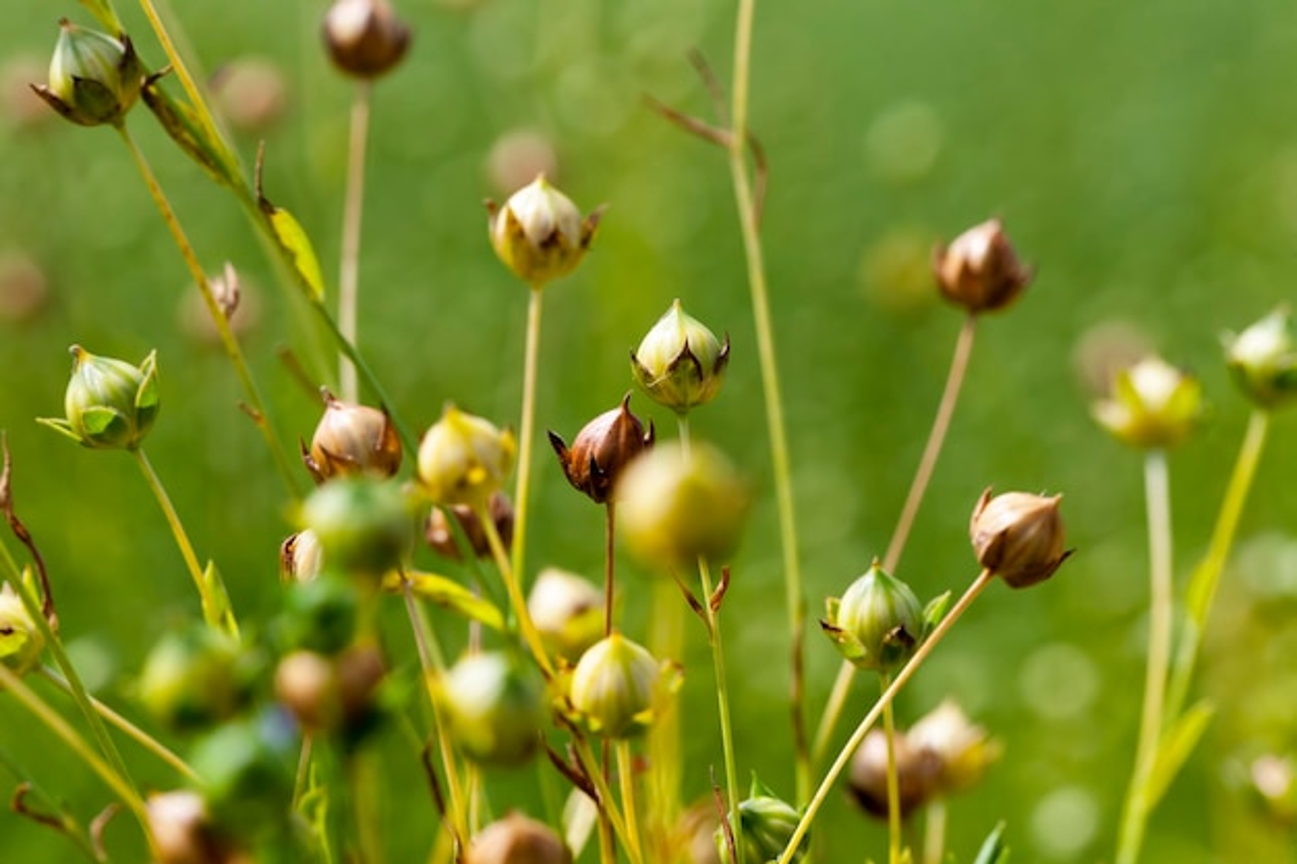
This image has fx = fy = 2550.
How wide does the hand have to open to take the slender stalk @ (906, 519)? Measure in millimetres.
1 mm
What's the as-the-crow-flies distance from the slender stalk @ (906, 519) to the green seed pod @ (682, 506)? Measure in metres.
0.081 m
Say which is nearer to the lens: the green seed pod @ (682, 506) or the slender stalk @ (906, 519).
The green seed pod
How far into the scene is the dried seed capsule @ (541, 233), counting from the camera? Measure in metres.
0.194 m
